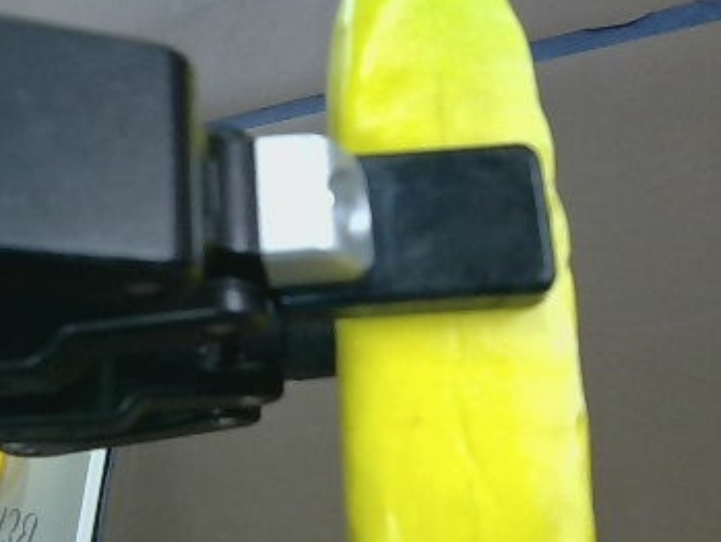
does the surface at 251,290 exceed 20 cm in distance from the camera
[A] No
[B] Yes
[A] No
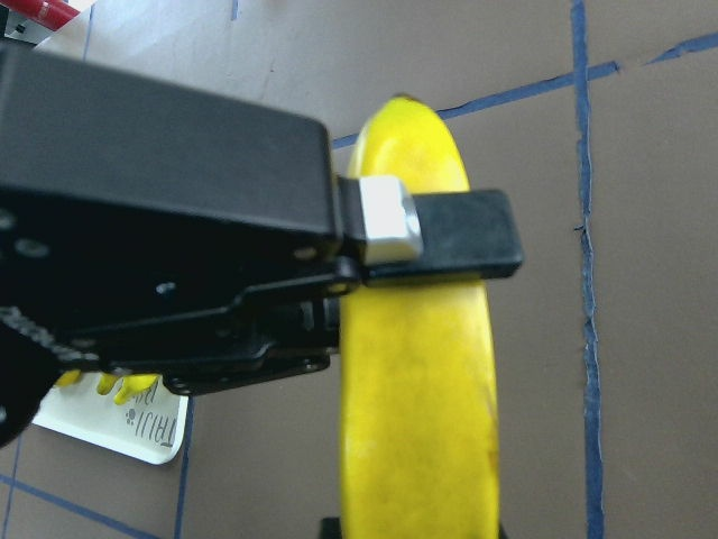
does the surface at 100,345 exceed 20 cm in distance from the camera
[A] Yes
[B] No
[B] No
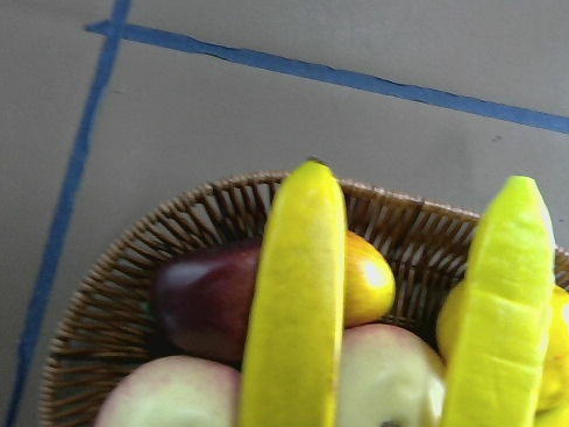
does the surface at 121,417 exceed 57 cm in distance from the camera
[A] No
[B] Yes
[A] No
